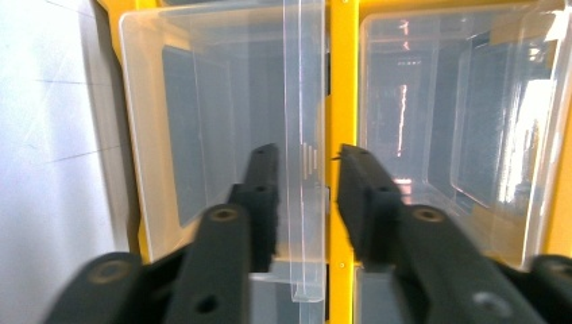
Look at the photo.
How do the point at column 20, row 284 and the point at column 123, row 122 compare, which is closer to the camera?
The point at column 20, row 284.

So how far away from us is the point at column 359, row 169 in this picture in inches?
3.2 inches.

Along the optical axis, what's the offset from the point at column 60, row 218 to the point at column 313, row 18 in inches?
-1.4 inches.

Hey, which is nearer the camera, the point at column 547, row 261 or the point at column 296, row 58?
The point at column 547, row 261.

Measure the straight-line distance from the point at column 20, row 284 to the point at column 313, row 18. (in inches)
5.3 inches.

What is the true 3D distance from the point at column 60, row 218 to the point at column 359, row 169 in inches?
4.8 inches.

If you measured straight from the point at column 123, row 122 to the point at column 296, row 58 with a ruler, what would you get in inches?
4.5 inches.

